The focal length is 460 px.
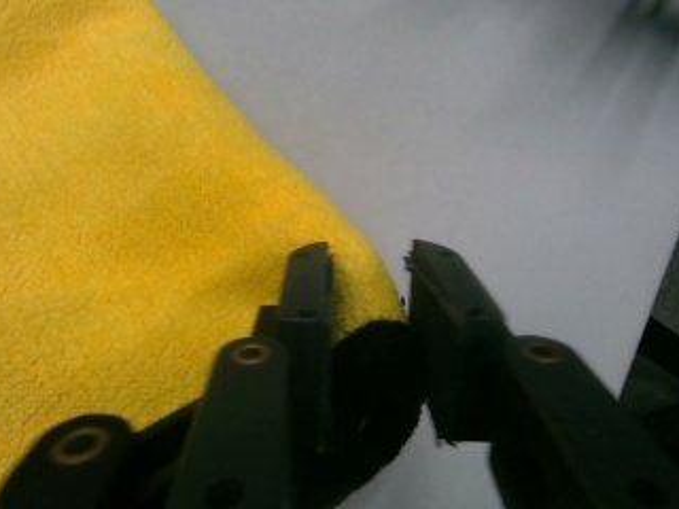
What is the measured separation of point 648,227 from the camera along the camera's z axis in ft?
0.620

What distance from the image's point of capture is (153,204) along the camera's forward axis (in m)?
0.112

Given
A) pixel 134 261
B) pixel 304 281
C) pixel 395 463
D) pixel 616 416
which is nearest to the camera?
pixel 616 416

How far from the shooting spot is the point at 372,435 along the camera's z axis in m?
0.088

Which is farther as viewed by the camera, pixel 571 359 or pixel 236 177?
pixel 236 177

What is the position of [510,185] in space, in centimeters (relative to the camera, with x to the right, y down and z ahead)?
(6.8, -2.8, 18.6)

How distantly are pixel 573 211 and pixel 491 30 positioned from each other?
0.356 feet

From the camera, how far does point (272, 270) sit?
10.1 centimetres

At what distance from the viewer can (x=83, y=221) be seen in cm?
10.5

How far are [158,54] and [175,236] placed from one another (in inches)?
2.97

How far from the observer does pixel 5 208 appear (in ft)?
0.333

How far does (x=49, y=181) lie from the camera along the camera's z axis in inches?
4.31

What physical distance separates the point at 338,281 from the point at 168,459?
0.046 metres

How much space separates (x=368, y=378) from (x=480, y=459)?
69 millimetres

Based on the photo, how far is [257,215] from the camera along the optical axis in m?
0.109

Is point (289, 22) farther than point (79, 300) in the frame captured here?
Yes

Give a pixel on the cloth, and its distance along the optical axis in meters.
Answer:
(64, 234), 0.102 meters

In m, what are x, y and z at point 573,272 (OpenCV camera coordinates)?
(0.086, 0.007, 0.171)
